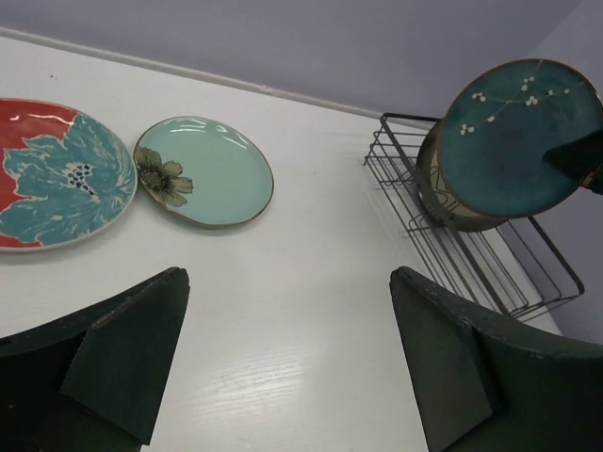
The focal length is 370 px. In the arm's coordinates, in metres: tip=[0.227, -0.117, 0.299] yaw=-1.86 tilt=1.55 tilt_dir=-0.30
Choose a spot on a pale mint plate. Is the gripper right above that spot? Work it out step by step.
Pale mint plate: pixel (200, 169)
Spot straight below the gripper: (172, 412)
Offset right in the picture ≈ -0.030 m (as if seen from straight overhead; perspective puts the point's pixel right of the landing spot)
Offset up in the picture ≈ 0.318 m
Picture right, in the arm's axes = (cos(yaw), sin(yaw)) = (cos(-1.86), sin(-1.86)) = (-0.285, -0.958)
Picture up, in the arm's axes = (-sin(yaw), cos(yaw)) = (0.958, -0.285)
Move = offset right × picture right + offset up × picture up = -0.030 × (-0.285, -0.958) + 0.318 × (0.958, -0.285) = (0.313, -0.062) m
Goal = tip + move = (0.227, -0.117) + (0.313, -0.062) = (0.540, -0.179) m
Length of the move = √(0.313² + (-0.062)²) = 0.319 m
Lined up (within 0.02 m)? 0.319 ≥ 0.02, so no
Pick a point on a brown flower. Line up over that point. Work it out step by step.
Brown flower: pixel (160, 178)
Spot straight below the gripper: (172, 412)
Offset right in the picture ≈ -0.076 m
Offset up in the picture ≈ 0.278 m
Picture right, in the arm's axes = (cos(yaw), sin(yaw)) = (cos(-1.86), sin(-1.86)) = (-0.285, -0.958)
Picture up, in the arm's axes = (-sin(yaw), cos(yaw)) = (0.958, -0.285)
Move = offset right × picture right + offset up × picture up = -0.076 × (-0.285, -0.958) + 0.278 × (0.958, -0.285) = (0.288, -0.006) m
Goal = tip + move = (0.227, -0.117) + (0.288, -0.006) = (0.515, -0.123) m
Length of the move = √(0.288² + (-0.006)²) = 0.288 m
Already lined up (within 0.02 m)? 0.288 ≥ 0.02, so no
